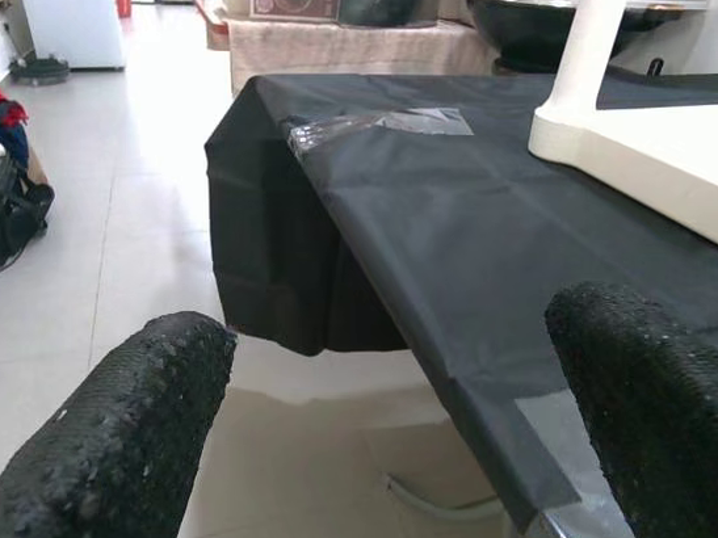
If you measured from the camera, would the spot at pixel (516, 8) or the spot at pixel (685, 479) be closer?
the spot at pixel (685, 479)
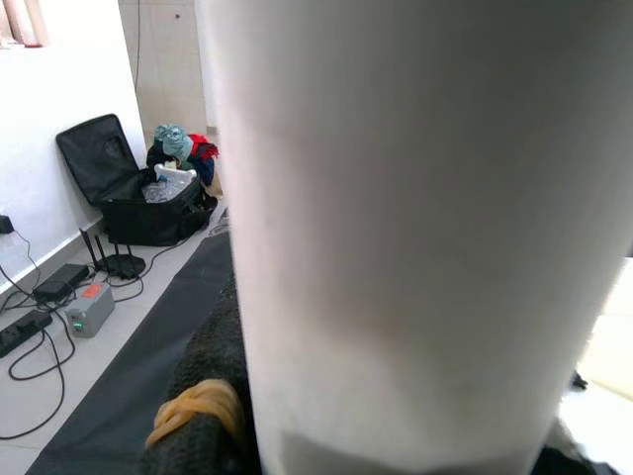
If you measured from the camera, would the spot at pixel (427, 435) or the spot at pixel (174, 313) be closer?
the spot at pixel (427, 435)
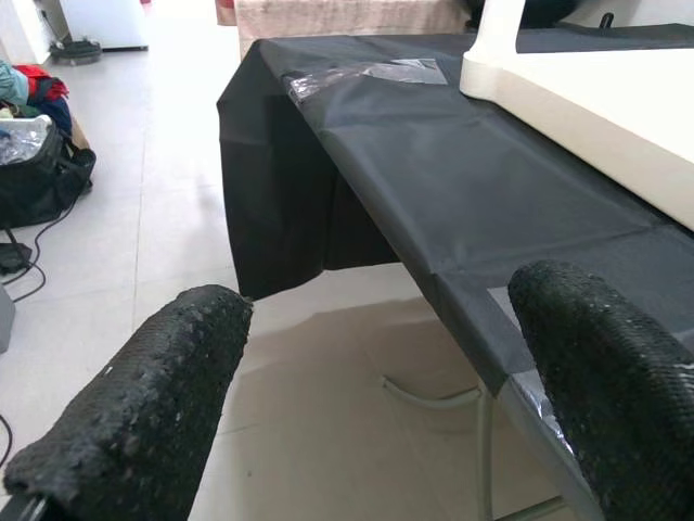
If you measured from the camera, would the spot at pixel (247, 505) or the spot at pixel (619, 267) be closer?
the spot at pixel (619, 267)
